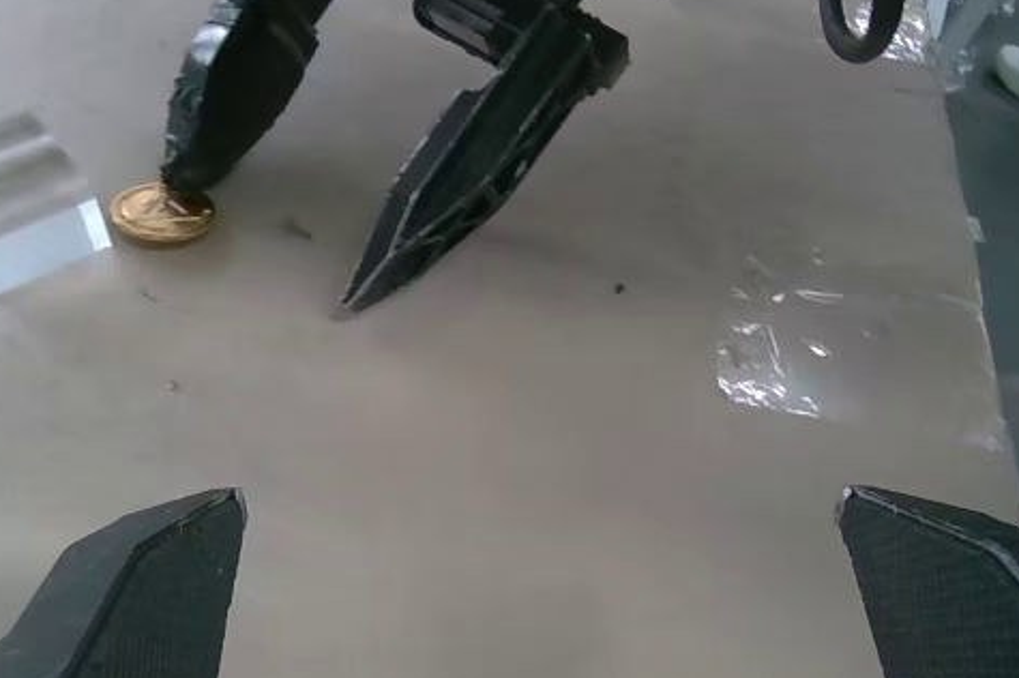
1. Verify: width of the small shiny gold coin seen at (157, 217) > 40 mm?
no
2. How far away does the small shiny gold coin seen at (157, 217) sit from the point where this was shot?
approx. 19.5 cm
